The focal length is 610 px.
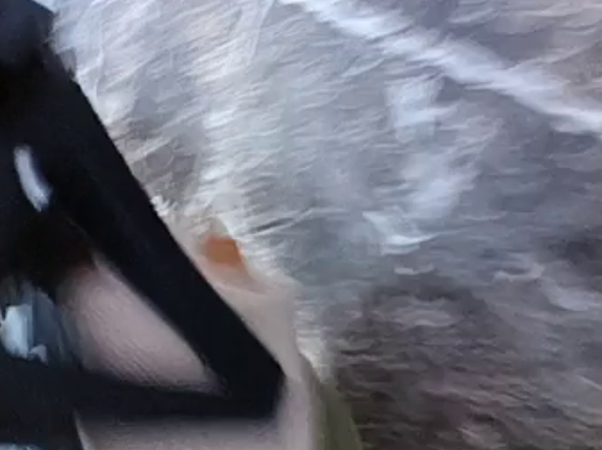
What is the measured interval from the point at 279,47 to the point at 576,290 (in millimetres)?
148

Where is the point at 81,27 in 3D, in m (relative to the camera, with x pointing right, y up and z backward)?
(-0.179, 0.159, -0.459)

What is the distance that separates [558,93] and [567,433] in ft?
0.247

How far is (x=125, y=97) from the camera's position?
330 millimetres

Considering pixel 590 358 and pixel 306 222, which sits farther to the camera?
pixel 306 222

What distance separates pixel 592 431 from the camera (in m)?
0.104

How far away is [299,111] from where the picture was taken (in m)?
0.202

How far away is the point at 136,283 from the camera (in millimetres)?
103

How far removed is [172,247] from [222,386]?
0.026 meters

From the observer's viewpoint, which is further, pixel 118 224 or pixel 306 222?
pixel 306 222

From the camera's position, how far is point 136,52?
337 mm

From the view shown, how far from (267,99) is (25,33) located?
5.09 inches

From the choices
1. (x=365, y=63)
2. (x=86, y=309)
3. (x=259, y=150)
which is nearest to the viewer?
(x=86, y=309)

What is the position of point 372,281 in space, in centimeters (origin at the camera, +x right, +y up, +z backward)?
(1.9, -1.5, -15.8)

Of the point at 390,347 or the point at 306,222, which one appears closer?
the point at 390,347

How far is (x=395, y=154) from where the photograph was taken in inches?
6.44

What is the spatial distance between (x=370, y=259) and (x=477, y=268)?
1.32 inches

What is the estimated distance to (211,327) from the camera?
0.342ft

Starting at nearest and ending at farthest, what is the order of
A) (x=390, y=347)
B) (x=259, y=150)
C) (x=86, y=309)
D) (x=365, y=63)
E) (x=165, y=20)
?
1. (x=86, y=309)
2. (x=390, y=347)
3. (x=365, y=63)
4. (x=259, y=150)
5. (x=165, y=20)

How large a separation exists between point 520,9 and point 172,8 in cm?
22.5

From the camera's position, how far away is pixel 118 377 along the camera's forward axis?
90mm

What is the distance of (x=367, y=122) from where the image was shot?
6.91 inches

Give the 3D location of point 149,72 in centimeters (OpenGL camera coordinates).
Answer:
(-8.1, 8.1, -31.3)
